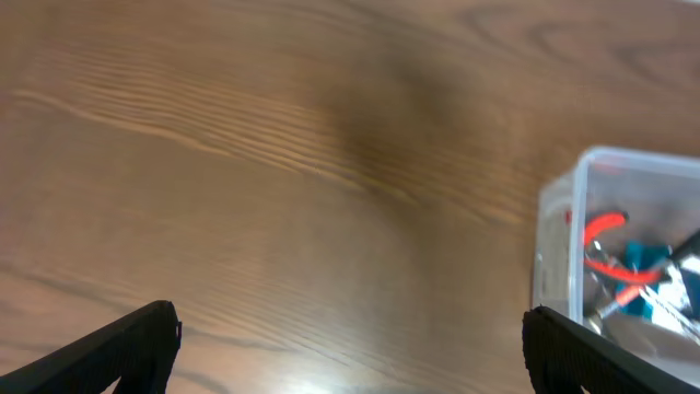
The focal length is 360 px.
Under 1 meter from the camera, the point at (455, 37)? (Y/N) Y
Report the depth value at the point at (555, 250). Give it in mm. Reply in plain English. Measured from the camera, the point at (555, 250) is 337 millimeters away.
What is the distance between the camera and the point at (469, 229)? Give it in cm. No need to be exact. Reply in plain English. From the lens, the point at (469, 229) is about 39 centimeters away.
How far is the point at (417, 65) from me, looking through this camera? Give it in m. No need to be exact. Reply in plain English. From where the picture was taken, the point at (417, 65) is about 0.44 meters away.
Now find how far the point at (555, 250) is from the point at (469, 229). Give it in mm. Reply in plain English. The straight-line distance between the point at (469, 229) and the point at (555, 250) is 85 millimeters.
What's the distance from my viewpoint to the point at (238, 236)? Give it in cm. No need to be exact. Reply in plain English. Relative to the camera, the point at (238, 236) sits at a depth of 39 centimeters.
